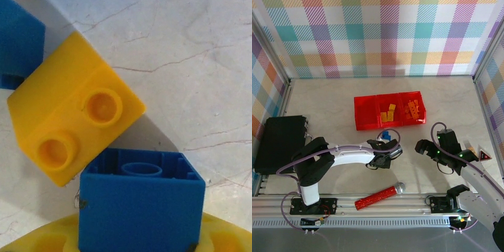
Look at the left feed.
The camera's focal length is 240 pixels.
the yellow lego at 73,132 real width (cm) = 3
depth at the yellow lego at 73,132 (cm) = 6
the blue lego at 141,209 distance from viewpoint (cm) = 6
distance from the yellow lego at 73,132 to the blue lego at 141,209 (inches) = 1
